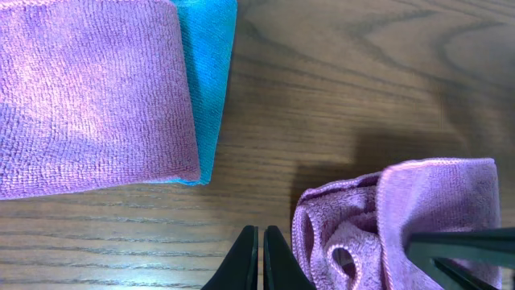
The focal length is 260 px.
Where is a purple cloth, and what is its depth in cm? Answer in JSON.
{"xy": [360, 214], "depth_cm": 17.6}
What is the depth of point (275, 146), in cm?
21.0
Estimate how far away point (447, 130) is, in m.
0.248
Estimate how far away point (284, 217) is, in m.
0.204
